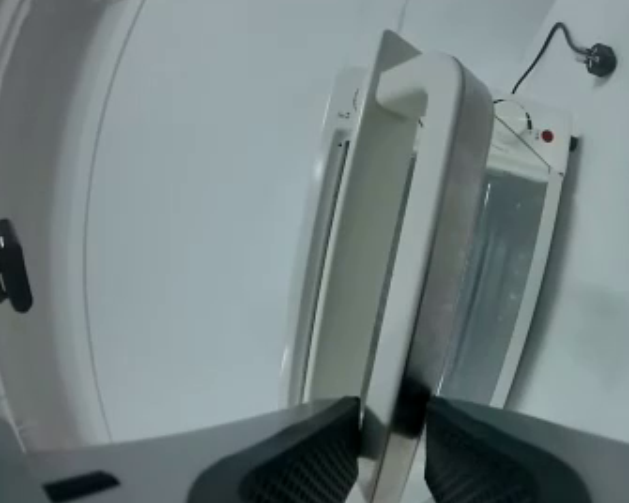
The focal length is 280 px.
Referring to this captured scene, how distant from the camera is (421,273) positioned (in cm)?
8.7

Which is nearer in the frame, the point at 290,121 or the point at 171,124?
the point at 290,121

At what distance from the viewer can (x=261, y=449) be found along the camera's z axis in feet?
0.226

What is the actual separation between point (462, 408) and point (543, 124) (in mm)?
260

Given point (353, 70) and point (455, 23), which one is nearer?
point (353, 70)

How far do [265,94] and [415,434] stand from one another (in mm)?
812

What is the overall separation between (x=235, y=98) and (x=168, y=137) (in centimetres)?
26.7

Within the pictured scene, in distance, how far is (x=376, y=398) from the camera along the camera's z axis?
0.095 m

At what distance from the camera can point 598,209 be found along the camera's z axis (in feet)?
0.523

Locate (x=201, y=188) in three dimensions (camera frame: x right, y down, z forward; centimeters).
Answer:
(-32.3, -17.7, 81.4)

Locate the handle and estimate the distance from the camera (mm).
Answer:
(414, 207), 91 mm

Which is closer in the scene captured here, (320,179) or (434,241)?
(434,241)

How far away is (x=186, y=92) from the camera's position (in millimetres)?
828

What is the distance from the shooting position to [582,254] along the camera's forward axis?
173 millimetres

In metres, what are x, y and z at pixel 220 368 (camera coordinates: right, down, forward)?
(-0.299, 0.351, 0.847)

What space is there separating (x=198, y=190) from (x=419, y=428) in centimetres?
85.2

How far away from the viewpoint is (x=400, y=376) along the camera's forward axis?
8.9 centimetres

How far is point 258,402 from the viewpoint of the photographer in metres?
0.809
